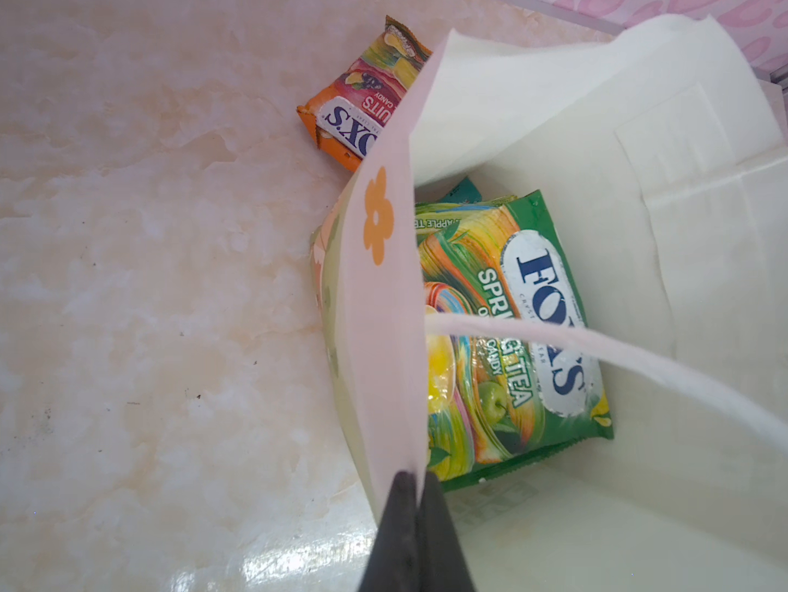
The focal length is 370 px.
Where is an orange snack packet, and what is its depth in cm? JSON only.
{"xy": [348, 111], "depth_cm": 32.4}
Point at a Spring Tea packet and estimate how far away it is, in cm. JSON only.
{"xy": [519, 400], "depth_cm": 20.4}
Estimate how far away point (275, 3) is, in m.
0.343
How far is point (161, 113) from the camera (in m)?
0.302
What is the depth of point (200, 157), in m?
0.308
